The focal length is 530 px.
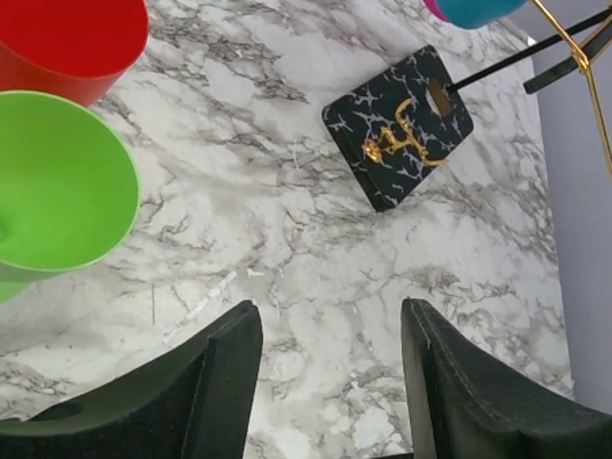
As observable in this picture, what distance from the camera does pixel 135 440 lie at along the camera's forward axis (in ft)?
0.213

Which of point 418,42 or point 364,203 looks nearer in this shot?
point 364,203

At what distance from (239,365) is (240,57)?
0.478 meters

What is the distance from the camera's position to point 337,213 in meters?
0.583

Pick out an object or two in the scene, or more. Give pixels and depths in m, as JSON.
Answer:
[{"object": "red cup", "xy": [46, 6], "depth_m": 0.306}, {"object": "green cup", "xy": [27, 182], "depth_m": 0.307}]

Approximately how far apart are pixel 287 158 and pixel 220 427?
46.9 cm

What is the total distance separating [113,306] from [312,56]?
36.0 cm

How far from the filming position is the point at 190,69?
50.7cm

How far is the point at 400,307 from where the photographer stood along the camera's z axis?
0.612 m

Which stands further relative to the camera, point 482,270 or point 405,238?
point 482,270

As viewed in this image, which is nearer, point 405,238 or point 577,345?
point 405,238

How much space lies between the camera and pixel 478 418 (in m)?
0.066

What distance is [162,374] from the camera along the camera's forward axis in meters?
0.094

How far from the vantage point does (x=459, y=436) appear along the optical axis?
70 mm

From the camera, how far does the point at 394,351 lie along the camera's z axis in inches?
23.24

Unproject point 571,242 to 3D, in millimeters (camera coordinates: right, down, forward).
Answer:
(473, 23, 903)

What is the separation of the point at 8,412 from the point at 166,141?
0.238 m

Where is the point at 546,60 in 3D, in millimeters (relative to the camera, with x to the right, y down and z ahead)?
(477, -336, 1021)
